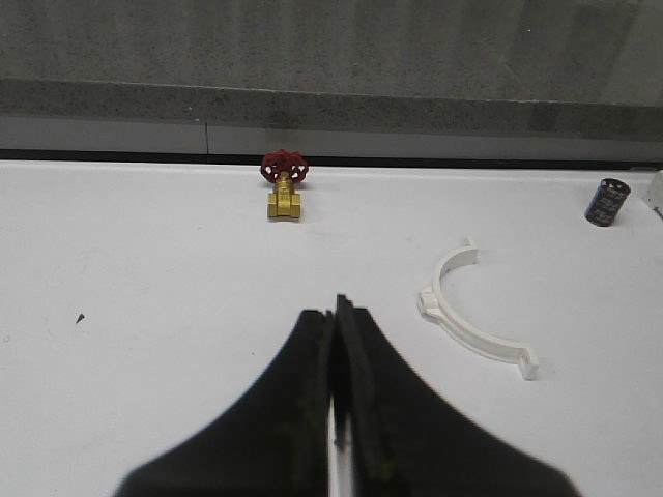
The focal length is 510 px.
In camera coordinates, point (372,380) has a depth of 0.09 metres.
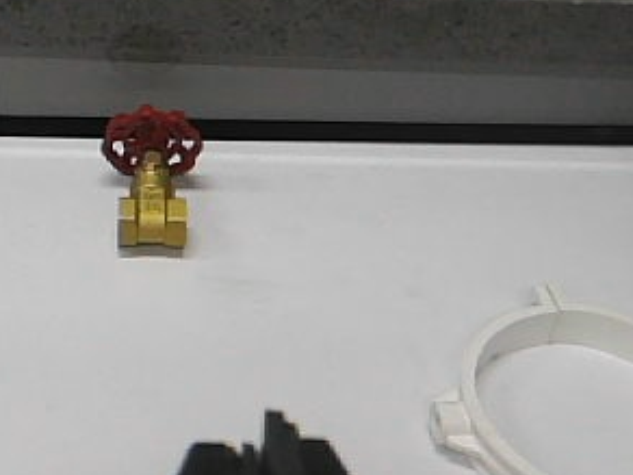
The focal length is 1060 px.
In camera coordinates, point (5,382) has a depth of 0.45 metres.
